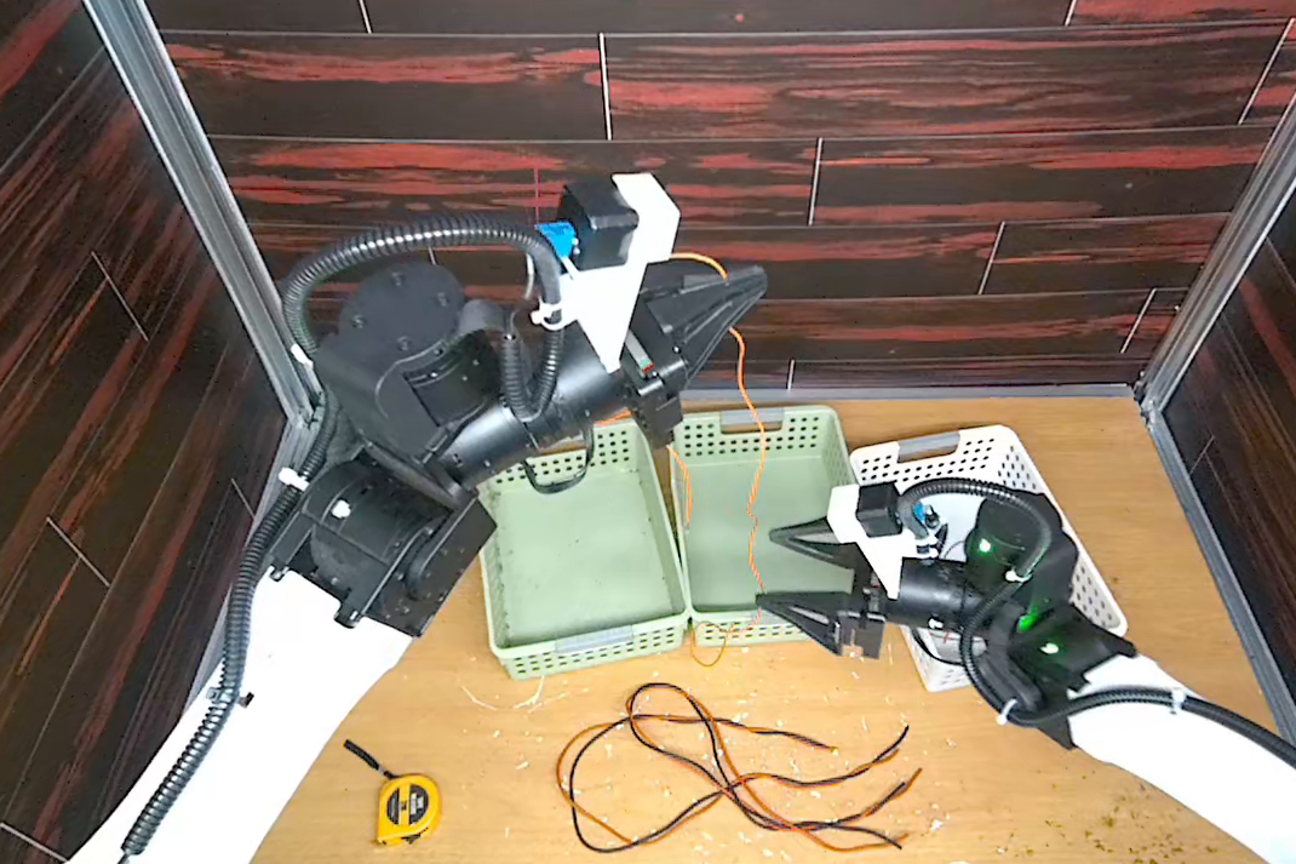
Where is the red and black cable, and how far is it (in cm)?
(791, 827), 85.7 cm
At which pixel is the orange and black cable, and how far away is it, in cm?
(621, 783), 89.4 cm
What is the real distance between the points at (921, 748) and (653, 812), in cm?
28.1
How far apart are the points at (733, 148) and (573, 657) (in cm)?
56.8
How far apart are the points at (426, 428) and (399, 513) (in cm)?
4.6
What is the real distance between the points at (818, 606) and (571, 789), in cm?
37.2
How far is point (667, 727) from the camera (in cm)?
93.0
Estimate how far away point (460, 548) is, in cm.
44.1
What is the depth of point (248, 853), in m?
0.426
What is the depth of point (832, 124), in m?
0.927
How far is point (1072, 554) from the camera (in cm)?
59.6
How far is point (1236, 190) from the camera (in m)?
1.020
